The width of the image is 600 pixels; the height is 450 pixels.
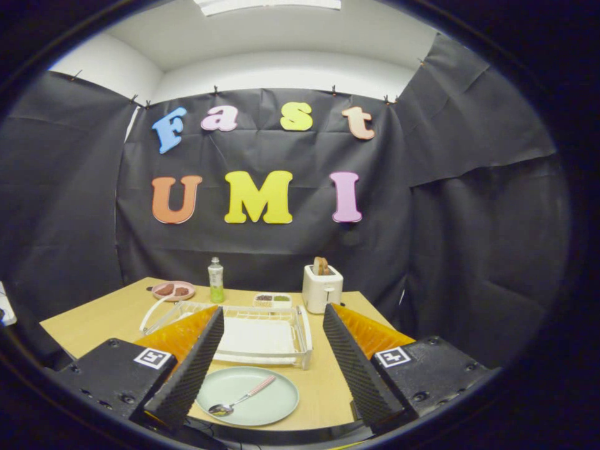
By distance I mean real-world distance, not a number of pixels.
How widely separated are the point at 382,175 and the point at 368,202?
0.226m

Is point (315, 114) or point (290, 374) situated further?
point (315, 114)

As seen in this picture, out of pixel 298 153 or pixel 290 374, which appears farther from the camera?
pixel 298 153

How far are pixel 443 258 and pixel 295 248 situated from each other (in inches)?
29.63

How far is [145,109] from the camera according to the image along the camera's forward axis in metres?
0.857

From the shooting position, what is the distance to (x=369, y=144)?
1088 millimetres

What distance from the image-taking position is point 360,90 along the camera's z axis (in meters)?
1.116

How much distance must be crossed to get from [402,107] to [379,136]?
0.344 meters

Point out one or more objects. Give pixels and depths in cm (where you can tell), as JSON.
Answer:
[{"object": "white toaster", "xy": [322, 288], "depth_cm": 66.9}, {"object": "white dish rack", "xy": [269, 337], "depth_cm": 47.3}, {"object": "wooden table", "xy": [100, 322]}, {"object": "green bottle", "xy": [215, 281], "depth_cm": 70.3}, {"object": "pale green plate", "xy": [269, 400]}, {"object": "spoon", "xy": [242, 398]}]

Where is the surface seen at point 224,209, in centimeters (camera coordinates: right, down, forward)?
(-38.3, -9.2, 97.2)

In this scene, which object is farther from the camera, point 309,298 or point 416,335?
point 416,335

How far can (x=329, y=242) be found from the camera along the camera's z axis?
1.044 m

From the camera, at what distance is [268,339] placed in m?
0.462

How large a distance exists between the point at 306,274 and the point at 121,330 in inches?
27.93

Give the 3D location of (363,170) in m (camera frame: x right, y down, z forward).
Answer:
(0.366, -0.354, 1.068)

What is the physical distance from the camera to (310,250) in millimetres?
1025

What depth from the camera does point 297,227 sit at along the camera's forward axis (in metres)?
1.026

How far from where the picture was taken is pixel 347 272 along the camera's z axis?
106.0 cm
